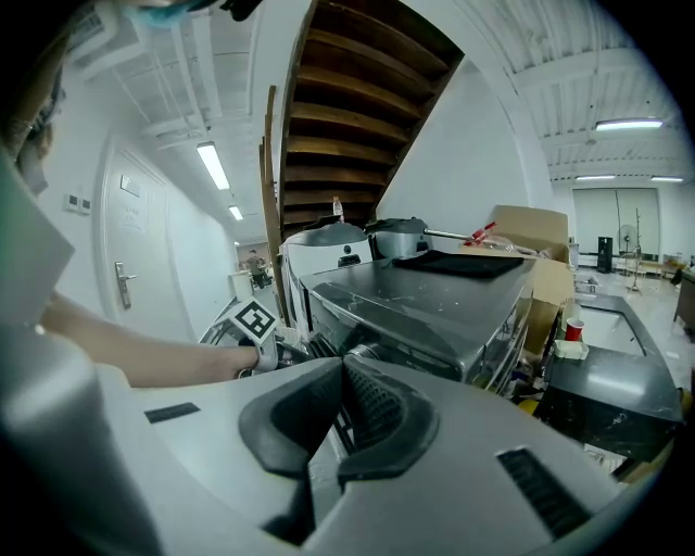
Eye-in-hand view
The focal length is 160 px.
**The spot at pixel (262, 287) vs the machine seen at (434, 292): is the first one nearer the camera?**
No

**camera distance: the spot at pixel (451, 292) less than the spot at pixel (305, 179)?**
Yes

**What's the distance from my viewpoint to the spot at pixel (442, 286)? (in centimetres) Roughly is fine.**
About 26cm

